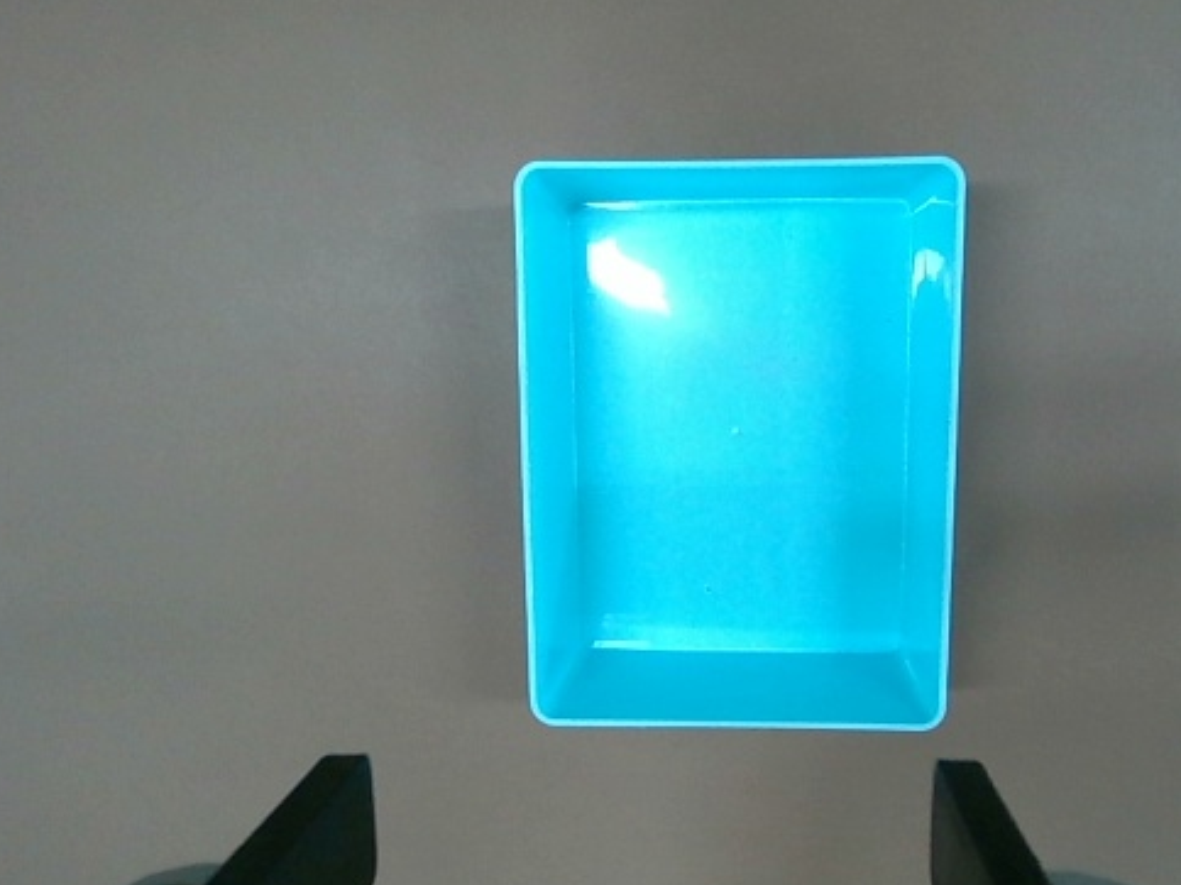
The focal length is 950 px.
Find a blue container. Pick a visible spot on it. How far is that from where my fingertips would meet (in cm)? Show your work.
Where the fingertips would meet: at (652, 813), depth ≈ 16.4 cm
Blue container: at (739, 328), depth ≈ 61.6 cm
Ahead = object depth − fingertip depth = 61.6 − 16.4 = 45.2 cm
Right of the fingertips ≈ 2.8 cm
Down from the fingertips ≈ -14.4 cm
Straight-line distance = √(ahead² + right² + down²) = √(45.2² + 2.8² + (-14.4)²) = 47.5 cm
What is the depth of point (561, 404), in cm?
59.8
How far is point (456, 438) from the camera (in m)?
0.634
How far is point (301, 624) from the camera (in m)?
0.658
